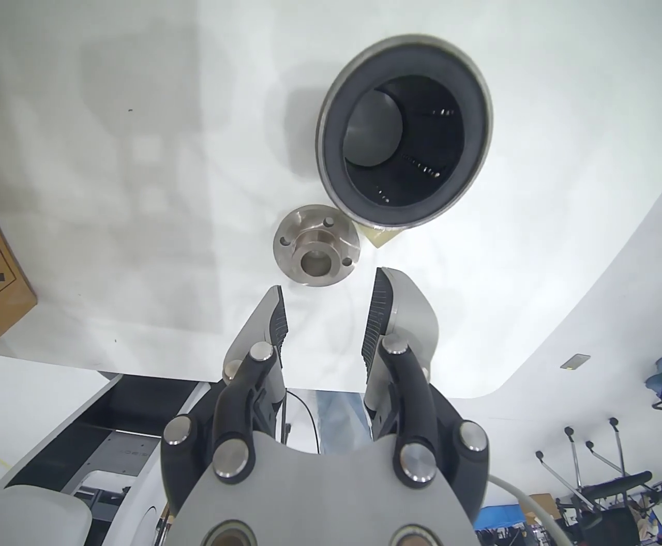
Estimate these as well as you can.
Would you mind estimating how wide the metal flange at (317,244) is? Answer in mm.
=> approximately 55 mm
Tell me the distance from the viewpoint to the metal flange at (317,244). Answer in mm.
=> approximately 147 mm
